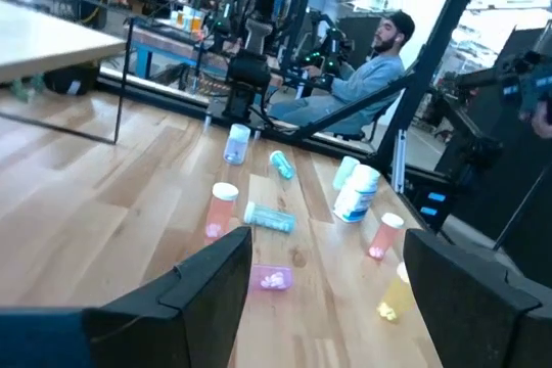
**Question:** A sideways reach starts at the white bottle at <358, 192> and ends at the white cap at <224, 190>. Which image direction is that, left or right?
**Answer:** left

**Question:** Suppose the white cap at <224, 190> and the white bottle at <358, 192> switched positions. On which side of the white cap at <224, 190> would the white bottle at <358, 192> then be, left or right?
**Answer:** left

